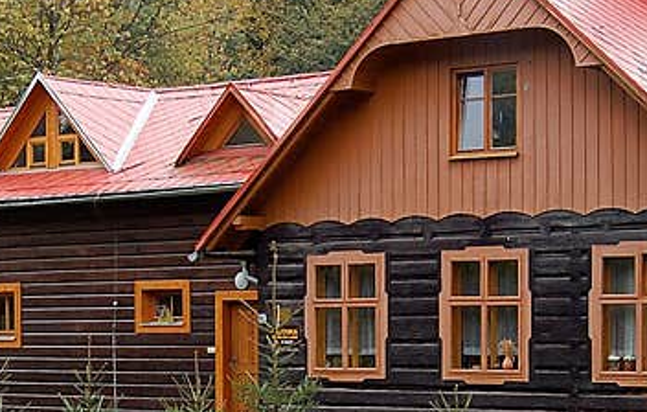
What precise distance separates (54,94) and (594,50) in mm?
11494

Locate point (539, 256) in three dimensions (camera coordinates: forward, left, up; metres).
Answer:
(23.24, -2.68, -0.63)

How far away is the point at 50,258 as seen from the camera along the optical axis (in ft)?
99.5

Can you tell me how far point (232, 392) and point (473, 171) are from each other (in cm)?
595

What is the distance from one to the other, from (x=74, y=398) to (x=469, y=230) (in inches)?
350

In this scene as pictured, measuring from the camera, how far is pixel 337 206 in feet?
82.6

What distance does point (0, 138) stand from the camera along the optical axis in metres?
31.0

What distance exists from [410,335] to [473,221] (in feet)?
5.80

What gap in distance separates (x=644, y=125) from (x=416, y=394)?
4.77m

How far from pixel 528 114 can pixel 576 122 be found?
72 cm

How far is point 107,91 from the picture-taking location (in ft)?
106

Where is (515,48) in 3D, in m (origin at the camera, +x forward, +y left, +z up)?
(23.55, -2.41, 1.96)

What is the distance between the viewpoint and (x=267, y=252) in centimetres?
2598

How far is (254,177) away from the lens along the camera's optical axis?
25.2 metres

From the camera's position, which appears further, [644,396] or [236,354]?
[236,354]

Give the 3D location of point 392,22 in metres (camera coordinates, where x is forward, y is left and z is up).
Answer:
(23.81, -0.87, 2.30)

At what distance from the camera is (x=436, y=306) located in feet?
79.5

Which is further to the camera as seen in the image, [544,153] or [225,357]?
[225,357]

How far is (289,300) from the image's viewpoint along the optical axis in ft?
84.5

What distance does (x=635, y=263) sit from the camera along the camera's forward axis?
22443 millimetres
